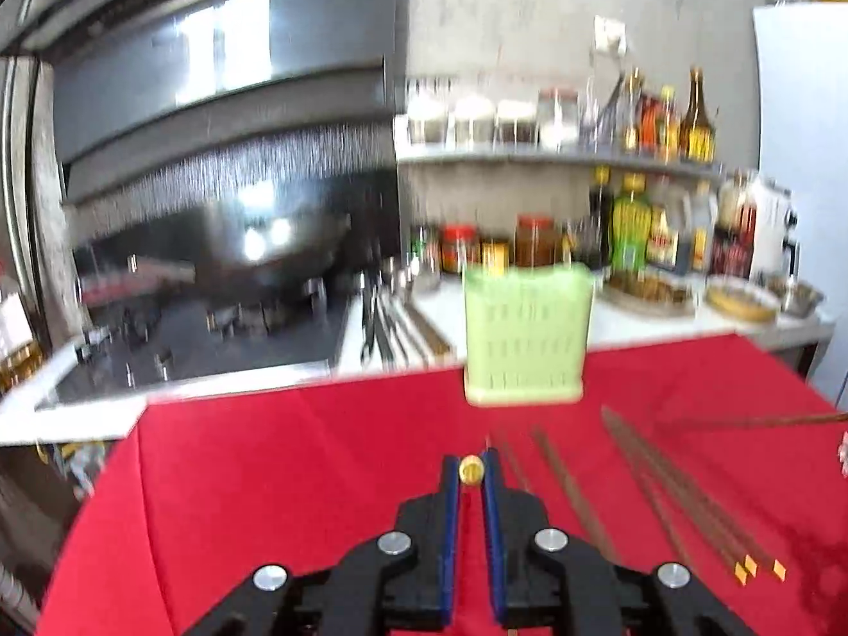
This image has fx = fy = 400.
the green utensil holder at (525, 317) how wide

about 13.1 cm

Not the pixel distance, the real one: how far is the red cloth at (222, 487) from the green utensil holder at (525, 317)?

about 35.7 cm

